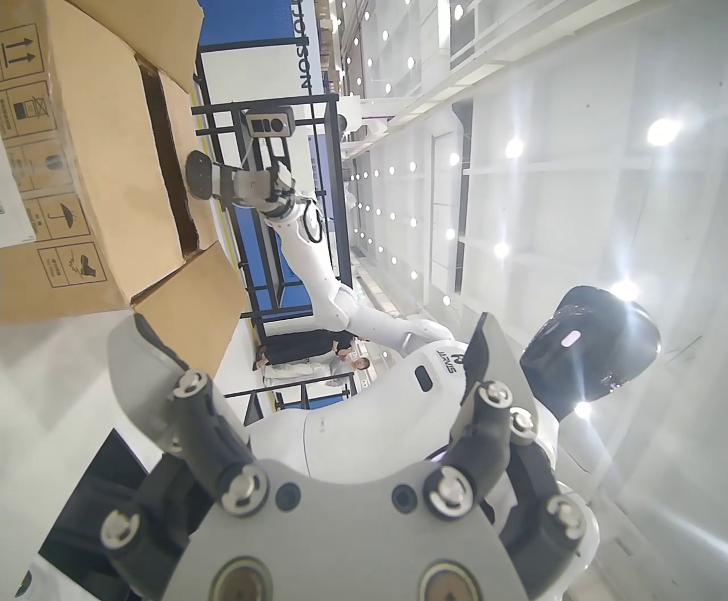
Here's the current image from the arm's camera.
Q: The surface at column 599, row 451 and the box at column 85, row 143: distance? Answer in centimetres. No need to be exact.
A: Roughly 640 centimeters.
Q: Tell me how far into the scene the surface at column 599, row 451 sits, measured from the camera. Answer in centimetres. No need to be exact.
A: Roughly 417 centimeters.
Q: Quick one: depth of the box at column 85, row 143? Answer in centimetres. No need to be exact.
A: Roughly 19 centimeters.
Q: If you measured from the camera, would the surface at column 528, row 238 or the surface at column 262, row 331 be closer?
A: The surface at column 262, row 331.
